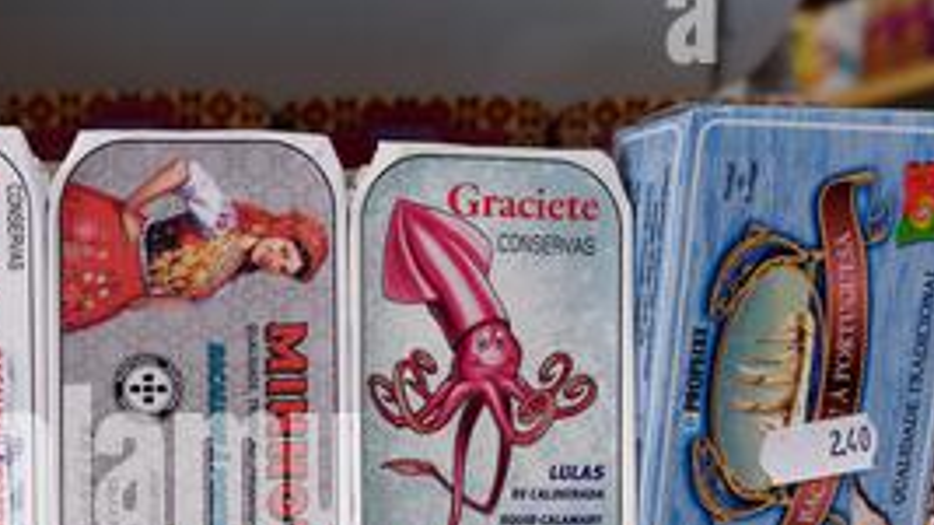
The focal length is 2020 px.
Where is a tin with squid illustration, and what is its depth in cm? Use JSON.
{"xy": [491, 397], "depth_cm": 42.2}
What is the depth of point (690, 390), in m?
0.42
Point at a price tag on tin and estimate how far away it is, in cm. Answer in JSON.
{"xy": [820, 449], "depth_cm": 42.4}
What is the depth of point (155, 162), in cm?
41.6
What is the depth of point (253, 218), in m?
0.42
